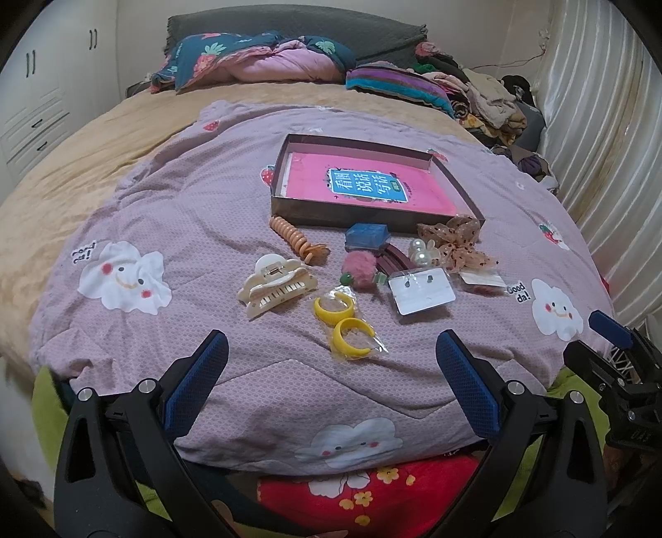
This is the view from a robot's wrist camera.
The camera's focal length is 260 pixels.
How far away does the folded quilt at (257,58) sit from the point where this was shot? I'd say 94.3 cm.
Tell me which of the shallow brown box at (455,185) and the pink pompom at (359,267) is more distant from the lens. I think the shallow brown box.
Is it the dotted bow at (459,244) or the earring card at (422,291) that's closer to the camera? The earring card is closer to the camera.
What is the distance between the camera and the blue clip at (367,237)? Depth: 27.6 cm.
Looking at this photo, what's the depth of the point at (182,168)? The depth is 36.0 cm.
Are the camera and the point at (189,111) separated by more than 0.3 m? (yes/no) yes
